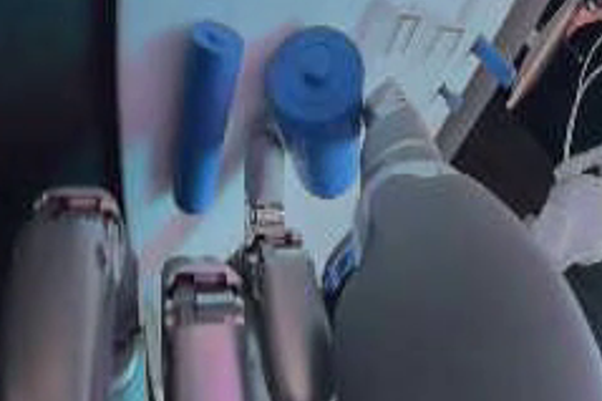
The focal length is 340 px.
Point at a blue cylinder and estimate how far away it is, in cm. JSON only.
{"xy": [212, 59], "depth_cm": 8.5}
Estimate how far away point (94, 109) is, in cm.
7.6
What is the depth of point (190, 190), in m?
0.110
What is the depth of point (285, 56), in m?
0.115
